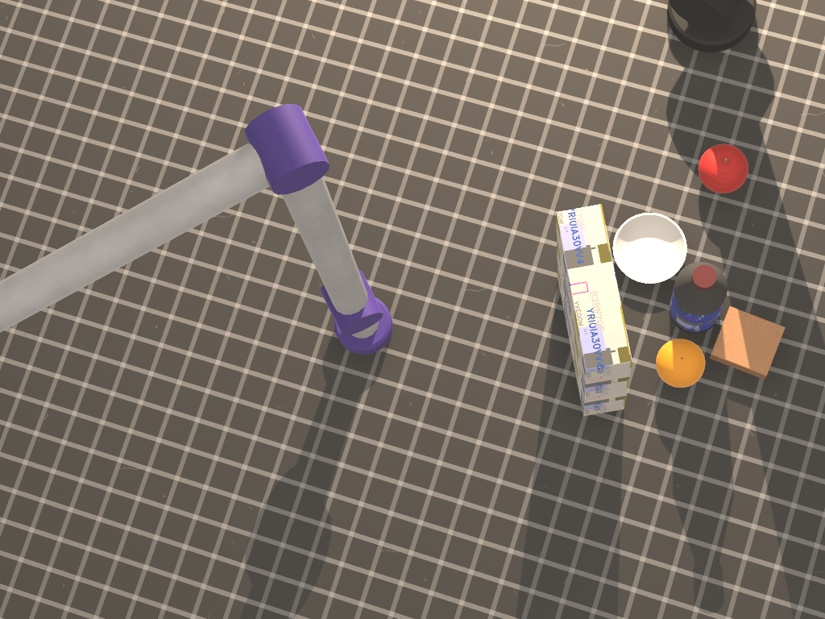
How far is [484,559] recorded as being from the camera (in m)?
2.269

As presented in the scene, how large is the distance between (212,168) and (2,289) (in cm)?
27.1

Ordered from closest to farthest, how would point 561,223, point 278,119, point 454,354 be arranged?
point 278,119
point 561,223
point 454,354

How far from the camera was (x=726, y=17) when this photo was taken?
7.480 feet

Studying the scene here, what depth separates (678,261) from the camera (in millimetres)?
2323

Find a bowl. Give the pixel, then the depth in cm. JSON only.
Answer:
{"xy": [649, 247], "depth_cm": 234.4}

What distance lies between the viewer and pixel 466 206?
238.5cm

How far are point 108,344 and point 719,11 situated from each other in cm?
95.8

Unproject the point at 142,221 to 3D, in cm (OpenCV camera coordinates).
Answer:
(-26.6, -8.7, 167.0)

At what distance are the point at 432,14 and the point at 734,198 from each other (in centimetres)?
51.0

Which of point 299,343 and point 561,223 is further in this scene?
point 299,343

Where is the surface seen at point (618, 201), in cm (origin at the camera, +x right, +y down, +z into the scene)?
(28.7, -15.0, 236.7)

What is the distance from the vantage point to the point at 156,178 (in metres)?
2.437

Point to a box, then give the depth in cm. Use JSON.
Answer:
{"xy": [747, 342], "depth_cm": 227.7}

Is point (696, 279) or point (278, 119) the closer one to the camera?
point (278, 119)

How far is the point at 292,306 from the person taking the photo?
237.4 centimetres

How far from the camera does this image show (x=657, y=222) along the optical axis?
7.684ft

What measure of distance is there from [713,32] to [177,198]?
0.982 m

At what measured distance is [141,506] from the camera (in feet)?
7.637
